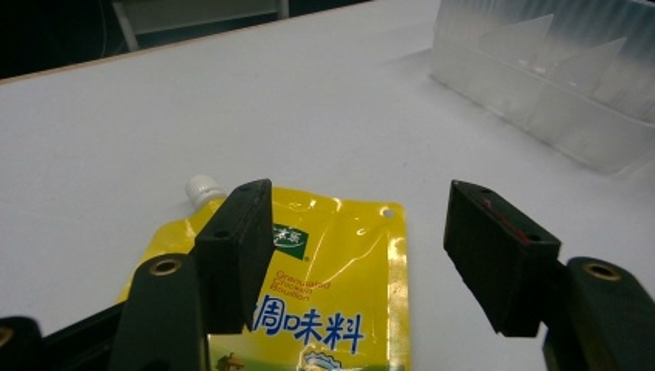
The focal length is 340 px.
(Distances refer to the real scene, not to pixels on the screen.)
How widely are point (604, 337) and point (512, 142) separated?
288 millimetres

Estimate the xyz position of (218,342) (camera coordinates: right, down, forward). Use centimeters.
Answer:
(-5.0, 7.1, 15.2)

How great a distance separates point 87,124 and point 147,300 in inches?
12.30

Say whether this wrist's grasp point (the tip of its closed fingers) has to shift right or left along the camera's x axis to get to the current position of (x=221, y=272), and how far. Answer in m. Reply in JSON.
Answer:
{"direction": "left", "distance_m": 0.031}

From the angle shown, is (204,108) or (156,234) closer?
(156,234)

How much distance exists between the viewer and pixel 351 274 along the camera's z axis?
19.2 centimetres

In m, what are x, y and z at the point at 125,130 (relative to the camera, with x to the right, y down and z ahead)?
(-0.178, -0.049, 0.294)

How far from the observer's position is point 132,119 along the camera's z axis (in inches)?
12.02

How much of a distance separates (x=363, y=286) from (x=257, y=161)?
137mm

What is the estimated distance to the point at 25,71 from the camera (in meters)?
1.300

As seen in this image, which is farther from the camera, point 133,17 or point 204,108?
point 133,17

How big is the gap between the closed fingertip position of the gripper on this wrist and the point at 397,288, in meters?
0.096

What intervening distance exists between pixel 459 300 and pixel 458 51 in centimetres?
25.1

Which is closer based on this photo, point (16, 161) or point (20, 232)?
point (20, 232)

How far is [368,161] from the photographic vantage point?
0.277m

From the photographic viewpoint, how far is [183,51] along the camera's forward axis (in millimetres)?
409

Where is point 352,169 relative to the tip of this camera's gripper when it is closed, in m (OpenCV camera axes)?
(0.011, -0.021, 0.156)

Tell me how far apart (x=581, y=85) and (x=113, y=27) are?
1705mm

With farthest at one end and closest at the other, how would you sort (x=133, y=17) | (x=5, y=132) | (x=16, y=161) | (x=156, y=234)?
(x=133, y=17) > (x=5, y=132) > (x=16, y=161) > (x=156, y=234)

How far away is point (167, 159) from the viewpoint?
0.883 feet

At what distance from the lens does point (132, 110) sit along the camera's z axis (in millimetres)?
316

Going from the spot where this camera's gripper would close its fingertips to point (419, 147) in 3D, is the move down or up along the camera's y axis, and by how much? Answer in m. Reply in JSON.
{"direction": "up", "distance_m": 0.041}

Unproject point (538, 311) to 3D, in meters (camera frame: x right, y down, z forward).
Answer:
(0.046, 0.028, 0.073)

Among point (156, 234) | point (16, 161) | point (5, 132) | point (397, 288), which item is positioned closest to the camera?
point (397, 288)

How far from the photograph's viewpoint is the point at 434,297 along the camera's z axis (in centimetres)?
19.5

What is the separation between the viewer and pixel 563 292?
6.7 centimetres

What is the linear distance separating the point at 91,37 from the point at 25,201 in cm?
158.2
